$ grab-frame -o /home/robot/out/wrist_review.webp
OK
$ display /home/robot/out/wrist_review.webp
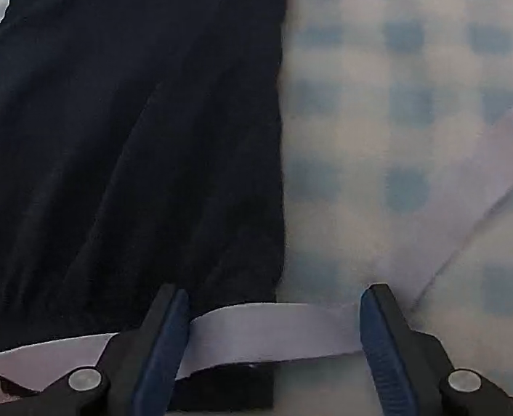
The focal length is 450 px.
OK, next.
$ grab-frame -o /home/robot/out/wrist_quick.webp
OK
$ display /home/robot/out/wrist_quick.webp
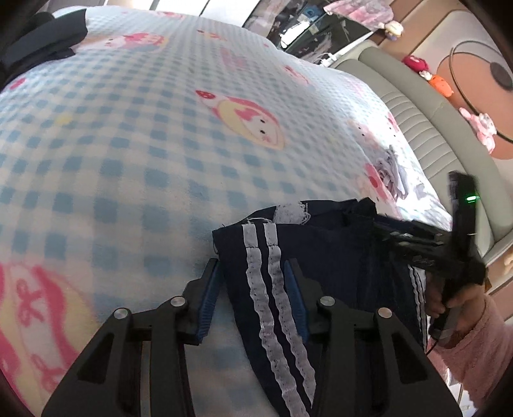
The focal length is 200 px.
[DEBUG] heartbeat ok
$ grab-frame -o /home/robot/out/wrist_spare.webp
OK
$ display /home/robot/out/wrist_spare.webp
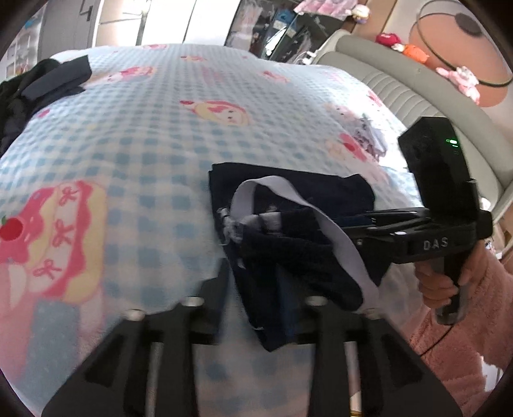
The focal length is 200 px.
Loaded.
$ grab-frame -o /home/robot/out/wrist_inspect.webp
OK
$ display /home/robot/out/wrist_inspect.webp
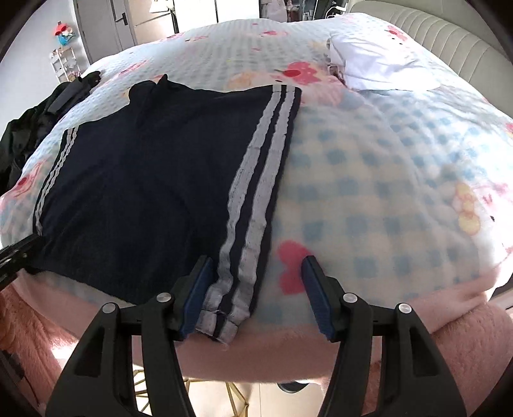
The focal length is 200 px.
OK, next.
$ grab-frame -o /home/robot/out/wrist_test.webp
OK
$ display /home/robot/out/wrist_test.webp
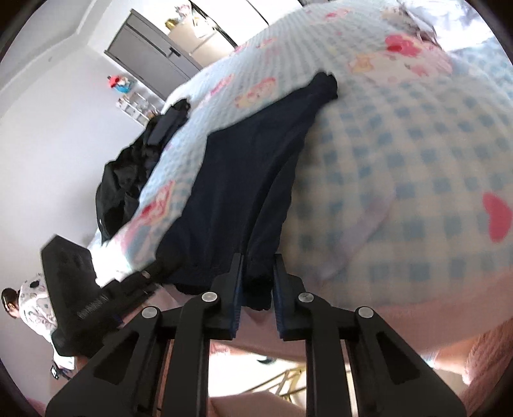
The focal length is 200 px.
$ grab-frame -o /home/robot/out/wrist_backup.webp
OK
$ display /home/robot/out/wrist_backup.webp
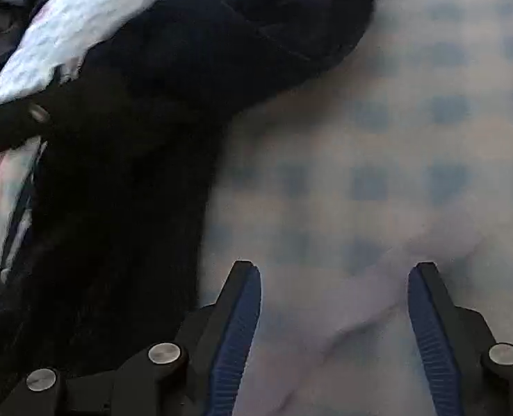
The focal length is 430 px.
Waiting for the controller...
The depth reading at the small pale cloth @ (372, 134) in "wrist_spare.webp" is 0.426 m.
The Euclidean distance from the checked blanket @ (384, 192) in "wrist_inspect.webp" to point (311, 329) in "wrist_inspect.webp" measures 0.116 m.
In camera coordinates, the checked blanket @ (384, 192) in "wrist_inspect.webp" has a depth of 0.133 m.
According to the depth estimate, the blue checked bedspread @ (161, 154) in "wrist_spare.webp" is 0.191 m from the camera.
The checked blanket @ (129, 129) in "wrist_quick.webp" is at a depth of 0.131 m.
